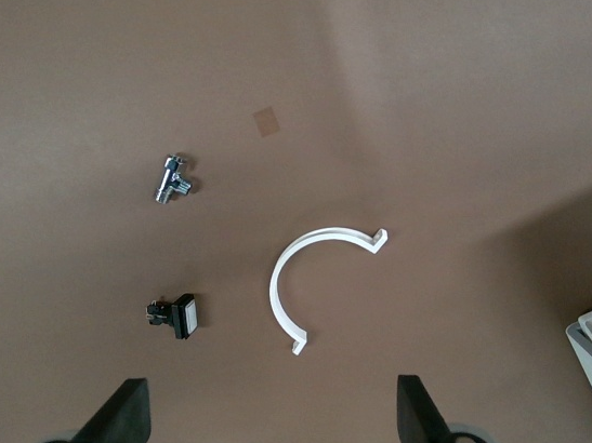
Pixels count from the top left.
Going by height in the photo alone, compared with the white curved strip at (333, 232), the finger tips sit lower.
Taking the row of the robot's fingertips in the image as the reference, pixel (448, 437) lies below it.
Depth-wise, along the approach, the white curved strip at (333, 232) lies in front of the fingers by 35 cm.
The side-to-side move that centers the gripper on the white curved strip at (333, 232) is 5 cm to the right.
